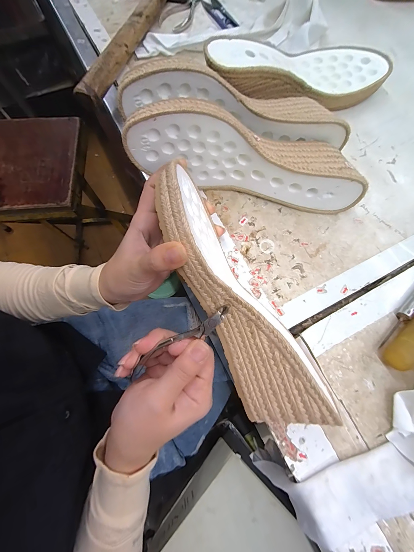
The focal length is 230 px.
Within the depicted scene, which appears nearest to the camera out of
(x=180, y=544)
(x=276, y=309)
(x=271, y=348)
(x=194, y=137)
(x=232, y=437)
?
(x=271, y=348)

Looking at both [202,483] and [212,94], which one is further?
[202,483]

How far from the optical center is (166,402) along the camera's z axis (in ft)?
0.559

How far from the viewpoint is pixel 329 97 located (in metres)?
0.306

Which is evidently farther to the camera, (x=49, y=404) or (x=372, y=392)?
(x=372, y=392)

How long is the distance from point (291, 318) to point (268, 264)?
0.065 metres

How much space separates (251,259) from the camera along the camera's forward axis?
0.270m

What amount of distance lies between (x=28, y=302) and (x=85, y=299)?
7.2 cm

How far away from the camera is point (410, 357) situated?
0.217 m

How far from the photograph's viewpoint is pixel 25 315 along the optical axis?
0.266 meters

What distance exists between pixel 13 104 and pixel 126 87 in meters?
1.322

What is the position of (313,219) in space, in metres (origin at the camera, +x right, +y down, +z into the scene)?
(0.129, -0.069, 0.281)

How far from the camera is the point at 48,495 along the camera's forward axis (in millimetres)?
180

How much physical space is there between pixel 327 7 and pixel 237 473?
2.594 feet

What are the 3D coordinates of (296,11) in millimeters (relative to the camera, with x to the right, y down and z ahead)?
(135, -399, 350)

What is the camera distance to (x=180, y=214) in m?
0.177

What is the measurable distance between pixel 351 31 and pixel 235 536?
830 mm

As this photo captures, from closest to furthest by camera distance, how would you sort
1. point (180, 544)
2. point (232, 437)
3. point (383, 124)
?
1. point (383, 124)
2. point (180, 544)
3. point (232, 437)

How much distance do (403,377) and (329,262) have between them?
13.4 centimetres

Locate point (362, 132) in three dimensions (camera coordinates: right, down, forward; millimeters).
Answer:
(212, -196, 317)

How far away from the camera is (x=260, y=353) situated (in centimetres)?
19.3

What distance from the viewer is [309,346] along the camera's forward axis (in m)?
0.238

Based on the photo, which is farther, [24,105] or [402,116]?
[24,105]
